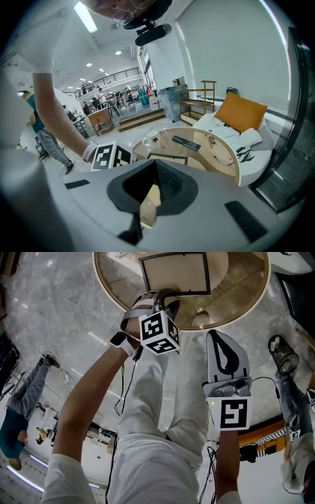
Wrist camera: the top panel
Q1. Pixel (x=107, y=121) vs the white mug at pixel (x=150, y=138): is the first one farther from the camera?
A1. Yes

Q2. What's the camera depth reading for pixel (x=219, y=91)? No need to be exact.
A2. 42 inches

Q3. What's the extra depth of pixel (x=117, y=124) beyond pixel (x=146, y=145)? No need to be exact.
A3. 83 inches

